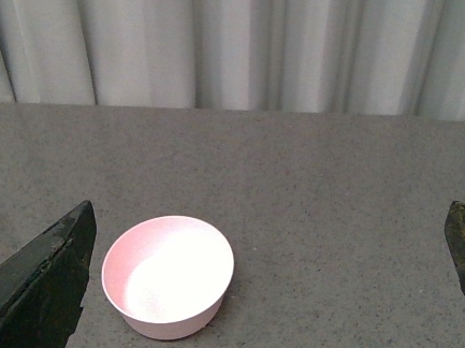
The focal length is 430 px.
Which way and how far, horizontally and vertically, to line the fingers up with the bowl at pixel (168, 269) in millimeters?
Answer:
Left by 71 millimeters / down by 297 millimeters
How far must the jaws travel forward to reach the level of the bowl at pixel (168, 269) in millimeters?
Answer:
~234 millimeters
